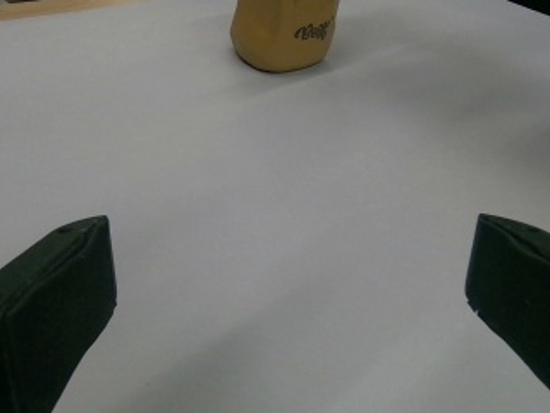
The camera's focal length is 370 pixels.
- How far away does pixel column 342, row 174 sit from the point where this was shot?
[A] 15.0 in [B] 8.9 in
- [B]
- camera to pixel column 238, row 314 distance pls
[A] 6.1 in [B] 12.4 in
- [A]
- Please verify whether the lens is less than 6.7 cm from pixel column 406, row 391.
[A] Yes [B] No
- [B]
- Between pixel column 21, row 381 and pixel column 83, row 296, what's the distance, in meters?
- 0.019 m
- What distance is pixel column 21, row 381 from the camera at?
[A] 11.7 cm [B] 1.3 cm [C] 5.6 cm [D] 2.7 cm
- [C]
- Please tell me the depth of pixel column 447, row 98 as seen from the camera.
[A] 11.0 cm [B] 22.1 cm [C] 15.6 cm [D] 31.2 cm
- [D]
